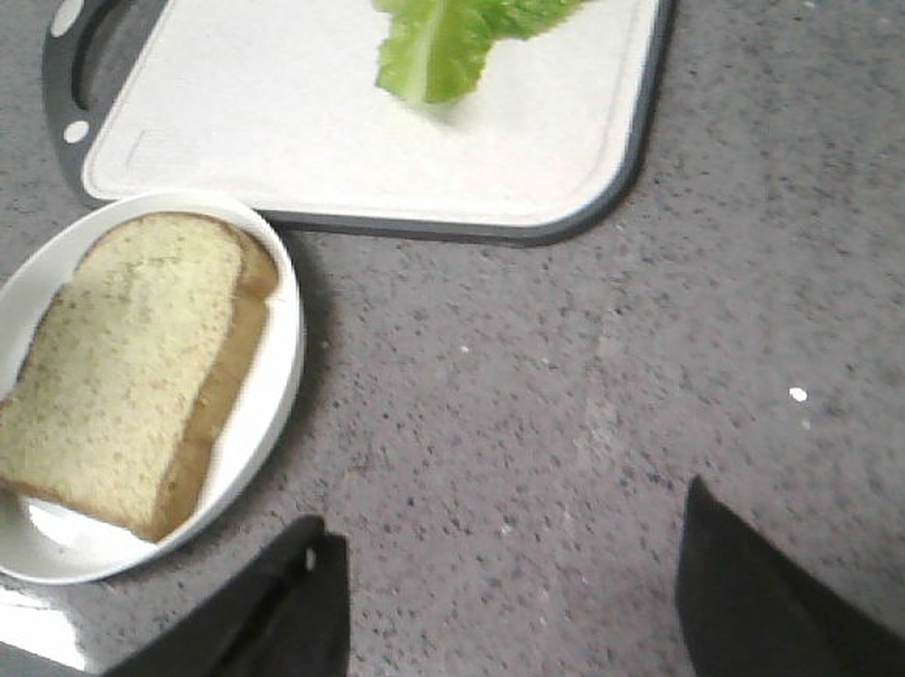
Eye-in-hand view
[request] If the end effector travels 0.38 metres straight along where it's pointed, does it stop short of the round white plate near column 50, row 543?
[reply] No.
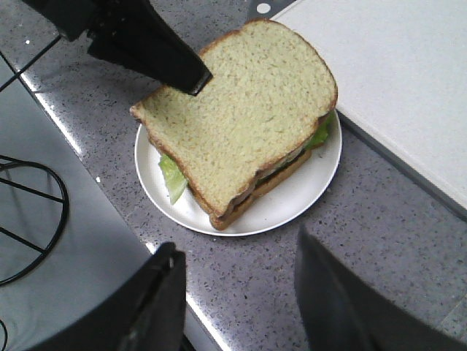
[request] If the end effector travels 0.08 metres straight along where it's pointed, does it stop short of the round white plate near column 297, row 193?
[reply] Yes.
